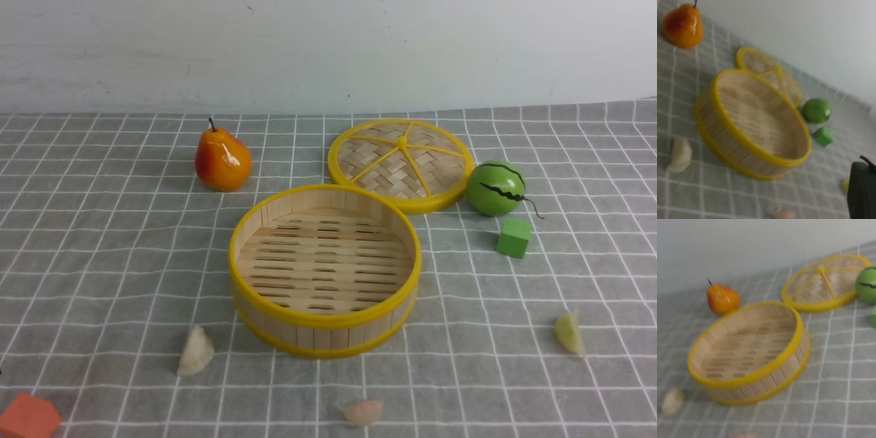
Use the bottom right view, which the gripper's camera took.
Query: Does the steamer at (783, 374) have a width larger than 10cm?
Result: yes
Query: depth of the steamer at (783, 374)
Use cm. Round it. Leave out the unit.
Result: 45
